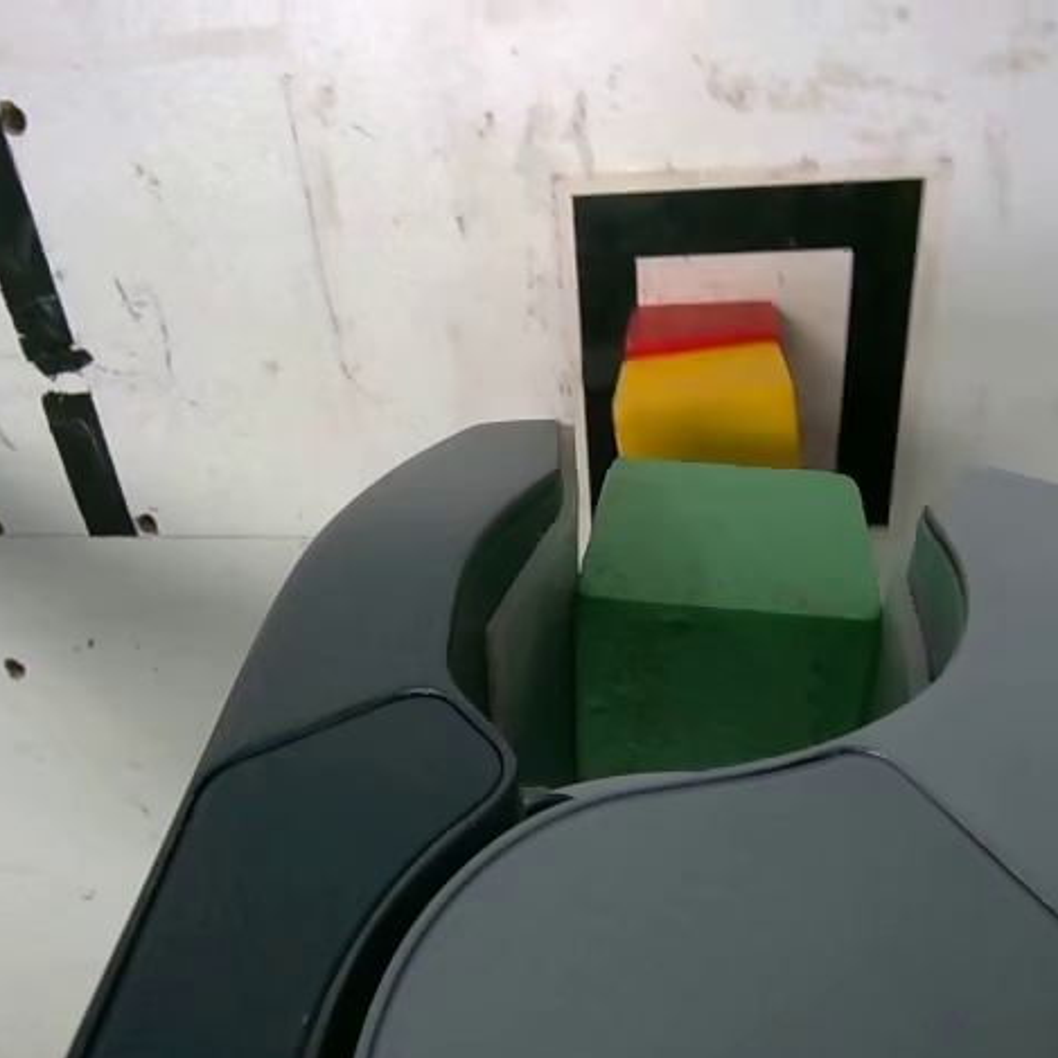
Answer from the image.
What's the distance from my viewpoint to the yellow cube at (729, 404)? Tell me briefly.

About 8.3 in from the camera.

